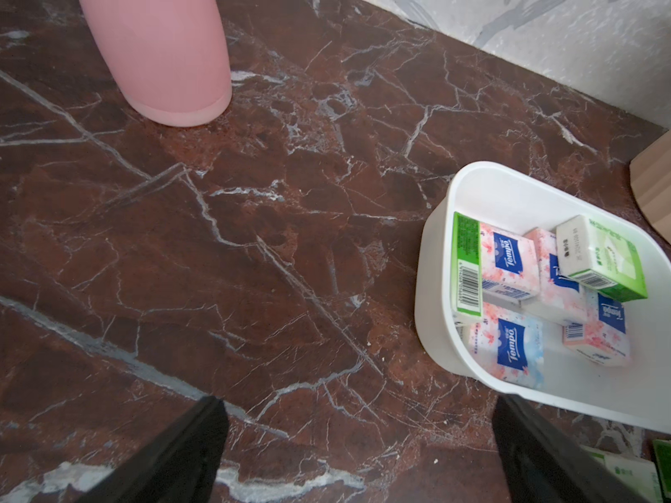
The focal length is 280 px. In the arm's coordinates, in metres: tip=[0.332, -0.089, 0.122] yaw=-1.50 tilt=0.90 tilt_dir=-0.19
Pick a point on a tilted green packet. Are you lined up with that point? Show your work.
Tilted green packet: at (599, 257)
Going straight down, the gripper lands at: (308, 390)
Error right in the picture ≈ 0.232 m
Error up in the picture ≈ 0.095 m
Picture right, in the arm's axes = (cos(yaw), sin(yaw)) = (cos(-1.50), sin(-1.50)) = (0.071, -0.997)
Picture up, in the arm's axes = (-sin(yaw), cos(yaw)) = (0.997, 0.071)
Move = error right · picture right + error up · picture up = 0.232 · (0.071, -0.997) + 0.095 · (0.997, 0.071) = (0.111, -0.225) m
Target = tip + move = (0.332, -0.089) + (0.111, -0.225) = (0.443, -0.314) m
Distance to move = √(0.111² + (-0.225)²) = 0.251 m
Lined up (within 0.02 m)? 0.251 ≥ 0.02, so no
